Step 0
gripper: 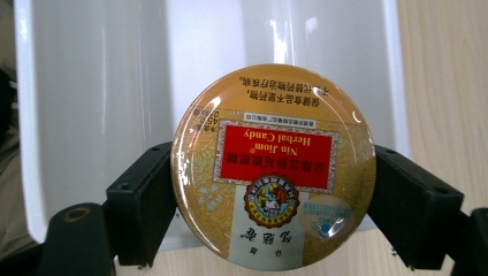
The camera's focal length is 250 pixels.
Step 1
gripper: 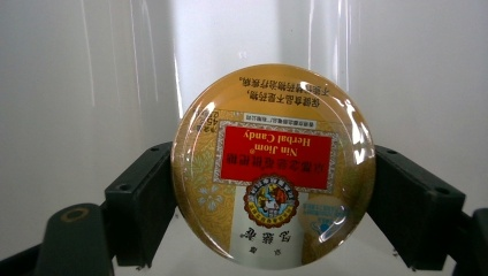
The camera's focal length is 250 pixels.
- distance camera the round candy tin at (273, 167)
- roughly 80 mm
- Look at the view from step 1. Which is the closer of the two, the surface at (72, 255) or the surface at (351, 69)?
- the surface at (72, 255)
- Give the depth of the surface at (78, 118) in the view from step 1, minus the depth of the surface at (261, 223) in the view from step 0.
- 107 mm
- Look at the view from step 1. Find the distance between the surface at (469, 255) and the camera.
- roughly 62 mm
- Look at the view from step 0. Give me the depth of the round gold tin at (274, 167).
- roughly 80 mm
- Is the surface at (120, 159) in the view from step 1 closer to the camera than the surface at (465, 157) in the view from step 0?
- yes
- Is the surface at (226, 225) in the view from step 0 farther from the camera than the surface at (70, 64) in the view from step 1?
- no
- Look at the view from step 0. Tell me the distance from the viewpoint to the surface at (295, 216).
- roughly 80 mm
